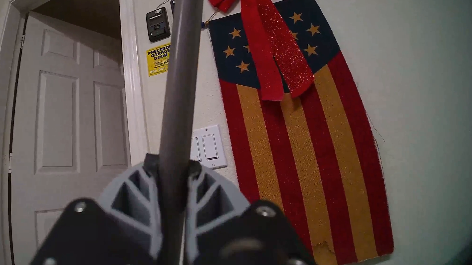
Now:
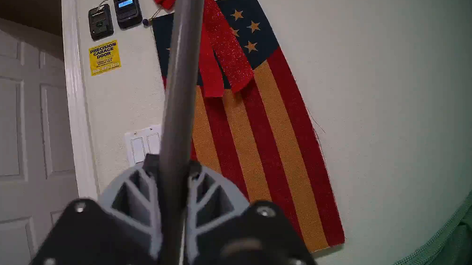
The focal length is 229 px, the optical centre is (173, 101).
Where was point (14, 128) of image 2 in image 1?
[69, 122]
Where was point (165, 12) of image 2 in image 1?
[222, 15]
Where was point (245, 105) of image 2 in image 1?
[304, 110]
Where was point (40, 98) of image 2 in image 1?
[94, 96]
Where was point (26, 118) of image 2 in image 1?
[81, 113]
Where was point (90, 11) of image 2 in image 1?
[147, 14]
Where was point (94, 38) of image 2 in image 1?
[151, 40]
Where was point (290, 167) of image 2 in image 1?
[348, 175]
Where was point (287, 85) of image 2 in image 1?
[348, 91]
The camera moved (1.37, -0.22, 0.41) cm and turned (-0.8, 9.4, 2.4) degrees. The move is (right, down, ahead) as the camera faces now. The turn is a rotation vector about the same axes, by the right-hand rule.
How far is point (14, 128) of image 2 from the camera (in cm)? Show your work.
In image 1: (69, 122)
Lens distortion: too large to triangulate
Depth by eye: about 23.5 cm
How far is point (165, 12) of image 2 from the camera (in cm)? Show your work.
In image 1: (222, 15)
Lens distortion: small
Corrected for the turn = (222, 15) rotated by (0.8, -9.4, -2.4) degrees = (180, 12)
Parallax in x = 180 - 165 = 15 px
Pixels from centre = 180 - 173 = 7 px
Depth = (focal length * move right - pixels from centre * move ahead) / parallax = (229 * 1.37 - 7 * 0.41) / 15 = (313.73 - 2.87) / 15 = 310.86 / 15 = 20.7 cm
